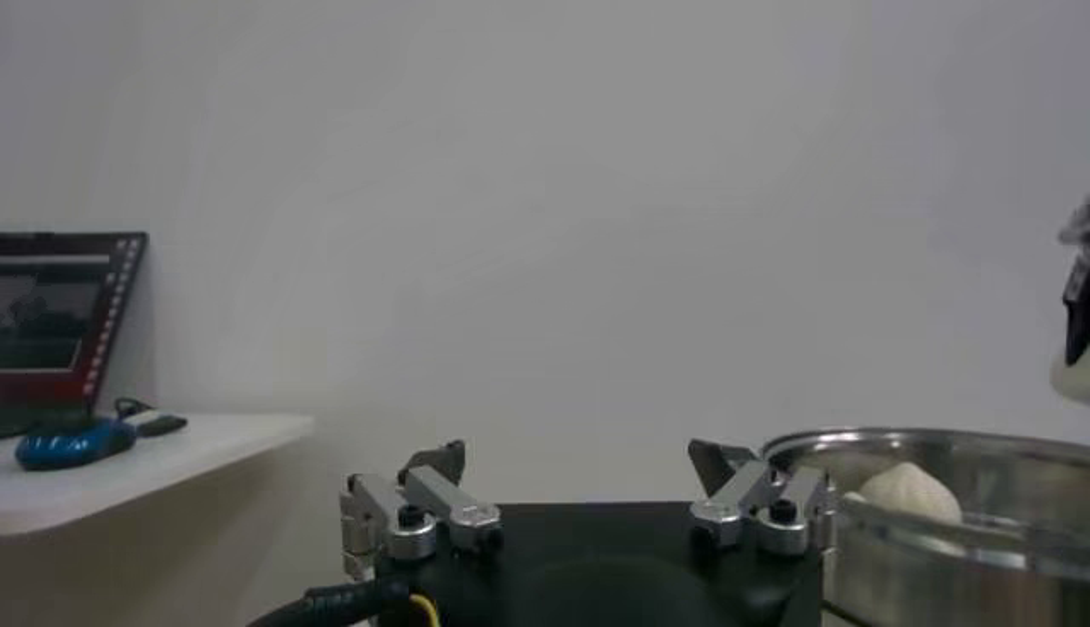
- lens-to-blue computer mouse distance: 461 mm
